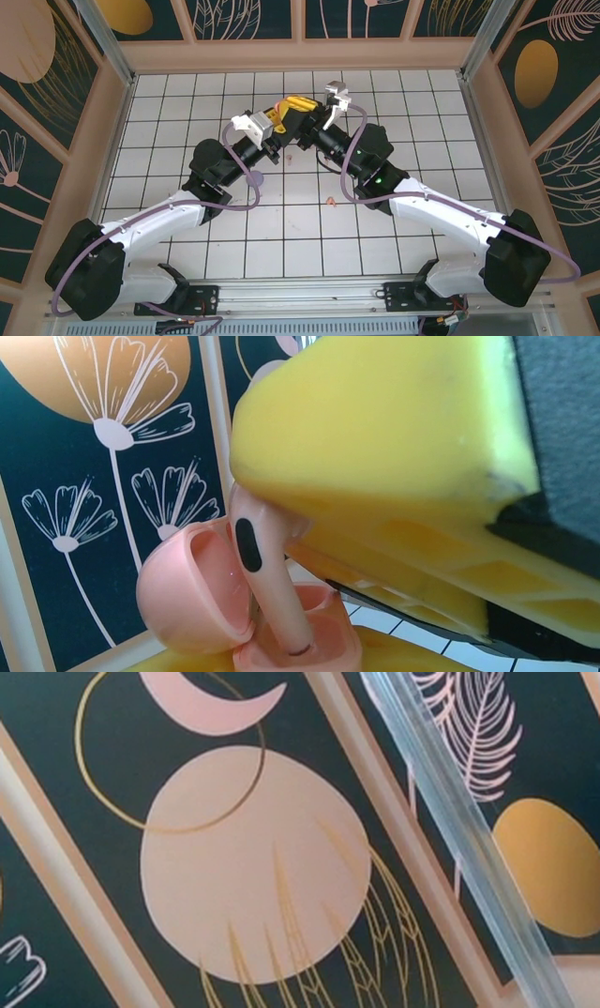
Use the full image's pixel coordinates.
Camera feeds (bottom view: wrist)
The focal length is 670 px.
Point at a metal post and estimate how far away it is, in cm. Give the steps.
Position in the image: (435, 768)
Opposite edges: (415, 774), (452, 755)
Span in pixels = sqrt((452 - 415)^2 + (774 - 755)^2) = 42 px
Actual span: about 5.1 cm
Depth = focal length * actual span / span in pixels = 670 * 5.1 / 42 = 81.4 cm
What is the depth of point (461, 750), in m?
0.785
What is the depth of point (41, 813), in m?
0.612
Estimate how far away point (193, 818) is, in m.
0.683
